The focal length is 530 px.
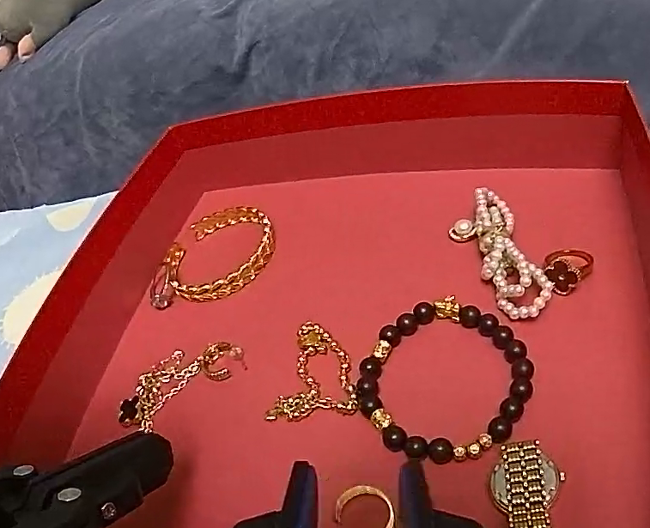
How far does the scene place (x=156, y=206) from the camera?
10.88 inches

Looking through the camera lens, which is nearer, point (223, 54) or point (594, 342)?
point (594, 342)

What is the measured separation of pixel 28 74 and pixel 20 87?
3.2 centimetres

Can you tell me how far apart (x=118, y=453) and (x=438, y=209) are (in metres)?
0.173

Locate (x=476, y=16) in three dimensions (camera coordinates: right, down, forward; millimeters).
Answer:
(175, -305, 573)

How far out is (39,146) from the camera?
0.932 m

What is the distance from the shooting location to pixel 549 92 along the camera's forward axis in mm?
215

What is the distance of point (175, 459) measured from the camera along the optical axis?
0.190 m

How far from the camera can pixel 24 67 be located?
902mm

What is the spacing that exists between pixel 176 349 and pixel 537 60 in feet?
1.780

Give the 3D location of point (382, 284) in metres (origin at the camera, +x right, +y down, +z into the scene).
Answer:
(0.024, 0.009, 0.222)

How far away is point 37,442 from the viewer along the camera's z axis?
7.49 inches

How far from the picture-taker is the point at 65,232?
0.338m

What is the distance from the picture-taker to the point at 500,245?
19.7 centimetres

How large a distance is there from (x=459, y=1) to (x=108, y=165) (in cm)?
65.7

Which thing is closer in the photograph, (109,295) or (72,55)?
(109,295)

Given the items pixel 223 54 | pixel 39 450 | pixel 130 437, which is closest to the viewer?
pixel 130 437

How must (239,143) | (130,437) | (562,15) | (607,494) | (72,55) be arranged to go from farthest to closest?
(72,55) → (562,15) → (239,143) → (130,437) → (607,494)

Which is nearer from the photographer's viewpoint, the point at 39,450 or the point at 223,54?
the point at 39,450

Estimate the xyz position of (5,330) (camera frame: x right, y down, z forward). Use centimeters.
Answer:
(-20.0, 3.5, 28.5)

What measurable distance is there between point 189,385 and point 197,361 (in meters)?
0.012

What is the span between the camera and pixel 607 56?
0.526 meters

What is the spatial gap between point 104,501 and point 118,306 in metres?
0.133
